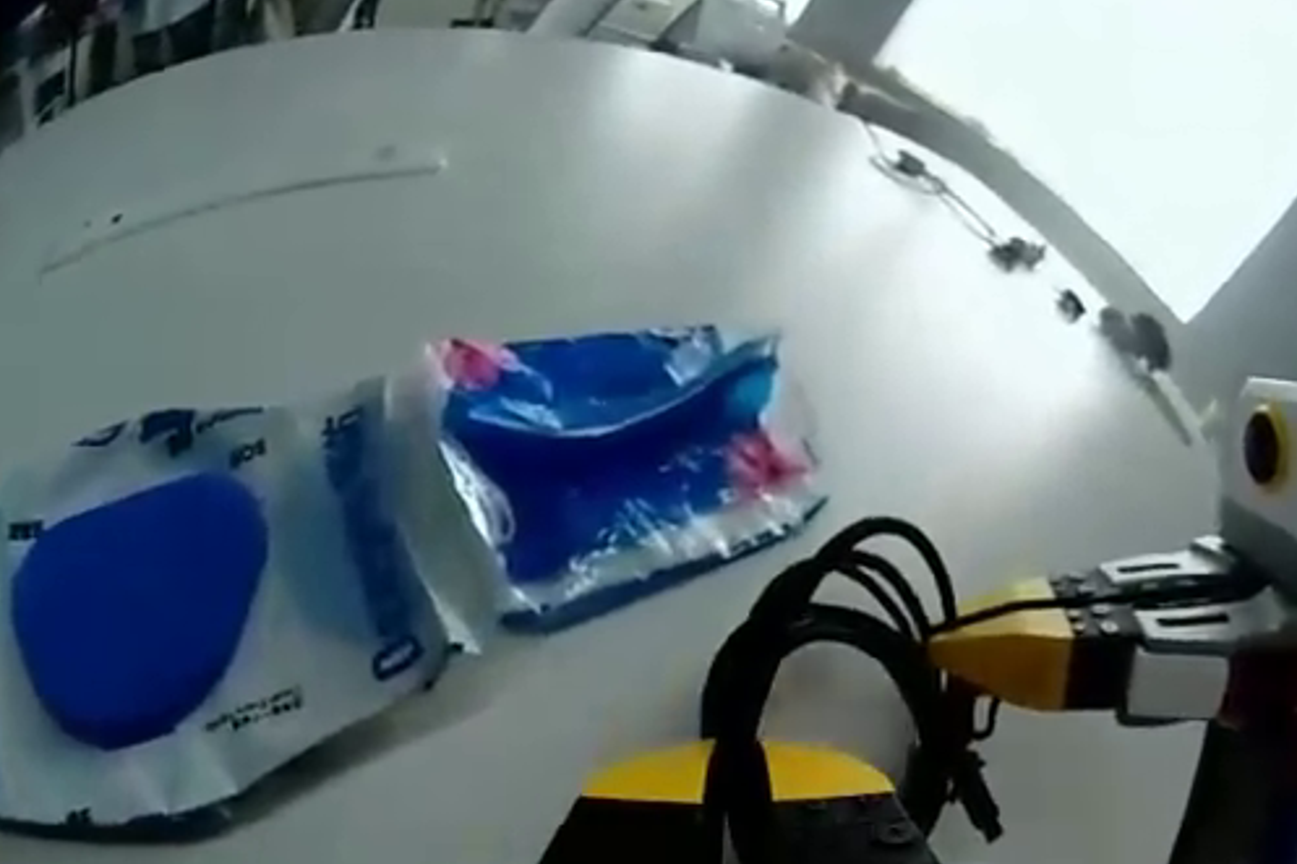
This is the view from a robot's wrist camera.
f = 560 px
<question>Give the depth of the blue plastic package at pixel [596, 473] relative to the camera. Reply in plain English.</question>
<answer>Seen from the camera, the blue plastic package at pixel [596, 473] lies at a depth of 17.5cm.</answer>
